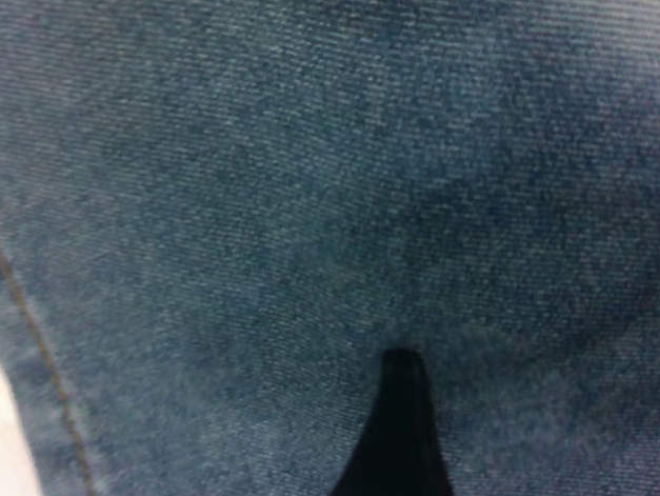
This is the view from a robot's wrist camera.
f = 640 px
**Question:** Estimate the camera's range to pixel (72,393).
**Answer:** 5.5 inches.

**Question:** Say how far pixel (72,393) is from pixel (244,112).
**Answer:** 2.9 inches.

**Question:** distance from camera to pixel (244,112)?
**Answer:** 4.6 inches.

**Question:** distance from camera to pixel (265,325)?
**Answer:** 5.1 inches.

**Question:** Please tell me the depth of pixel (127,281) as seen from the camera.
**Answer:** 5.1 inches.

**Question:** Estimate how far from the lens pixel (340,119) is.
**Answer:** 4.5 inches.

**Question:** depth from camera for pixel (505,160)
**Answer:** 4.4 inches.

